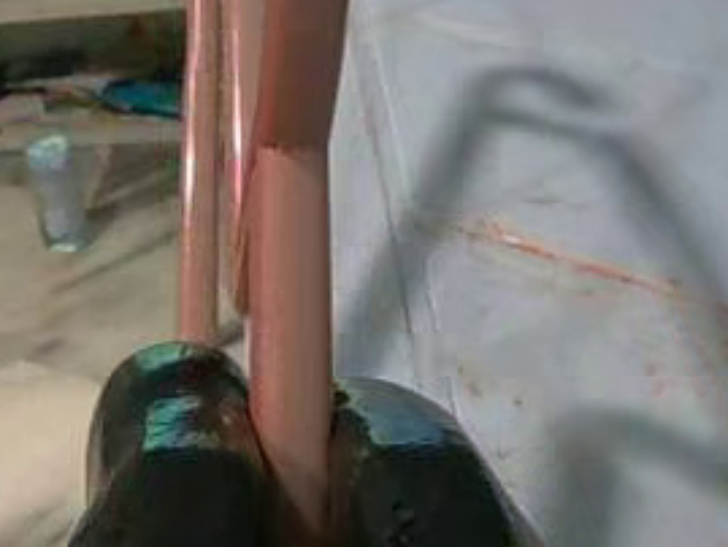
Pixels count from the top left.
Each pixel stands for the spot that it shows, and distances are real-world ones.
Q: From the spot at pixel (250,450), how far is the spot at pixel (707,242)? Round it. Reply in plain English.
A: Straight-line distance, the spot at pixel (250,450) to the spot at pixel (707,242): 18 cm.
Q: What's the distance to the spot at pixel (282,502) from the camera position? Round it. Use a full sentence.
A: The estimated depth of the spot at pixel (282,502) from the camera is 8 cm.
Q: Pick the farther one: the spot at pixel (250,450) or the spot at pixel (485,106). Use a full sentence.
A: Checking the spot at pixel (250,450) against the spot at pixel (485,106), the farther from the camera turns out to be the spot at pixel (485,106).
